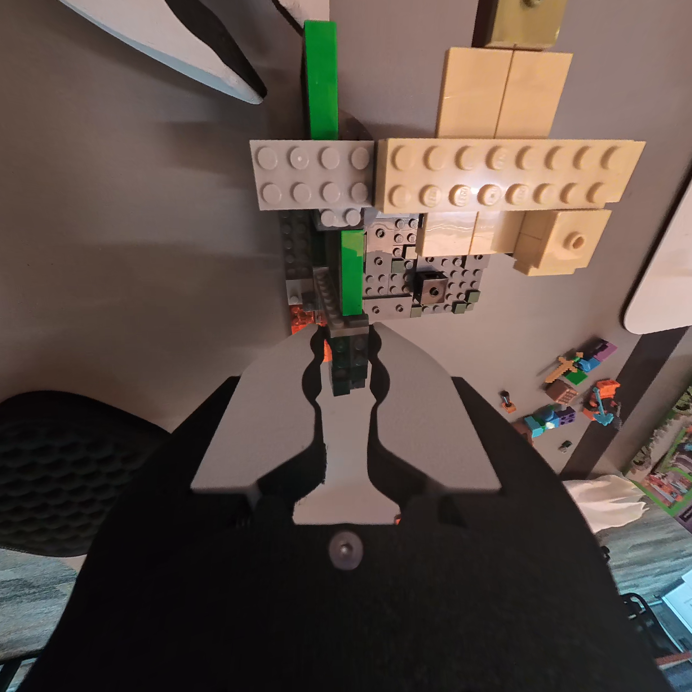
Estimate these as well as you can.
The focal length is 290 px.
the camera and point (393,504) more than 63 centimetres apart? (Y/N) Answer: N
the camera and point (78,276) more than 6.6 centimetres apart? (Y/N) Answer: Y
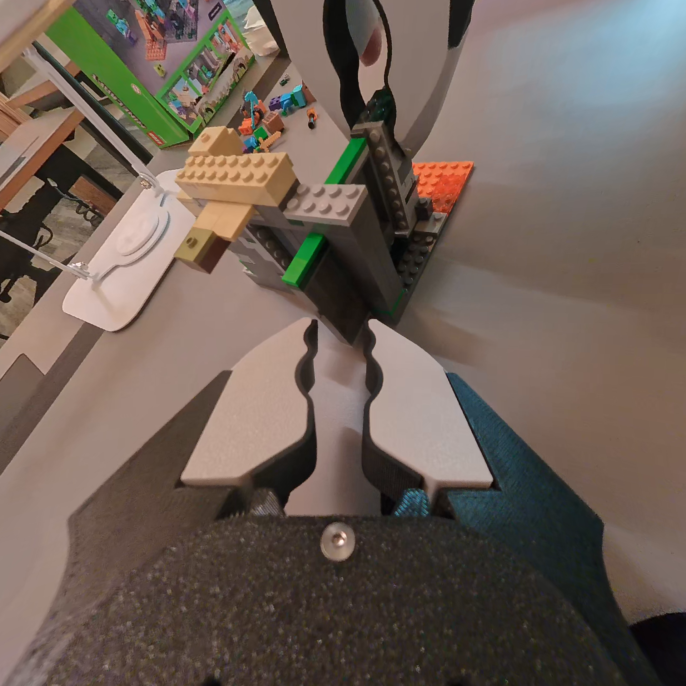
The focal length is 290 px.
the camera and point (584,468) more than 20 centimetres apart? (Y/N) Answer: N
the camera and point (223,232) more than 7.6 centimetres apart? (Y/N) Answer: Y
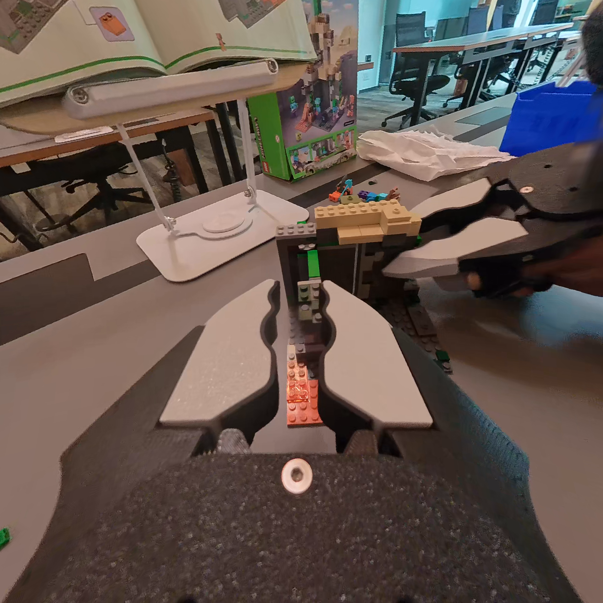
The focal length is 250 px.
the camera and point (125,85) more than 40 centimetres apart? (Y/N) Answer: N
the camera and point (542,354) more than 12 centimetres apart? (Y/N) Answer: Y
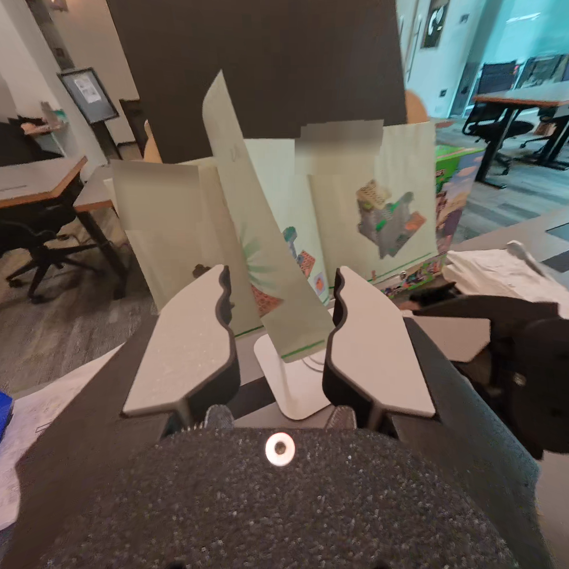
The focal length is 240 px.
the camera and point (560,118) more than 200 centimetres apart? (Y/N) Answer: Y
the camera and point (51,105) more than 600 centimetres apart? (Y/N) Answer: N
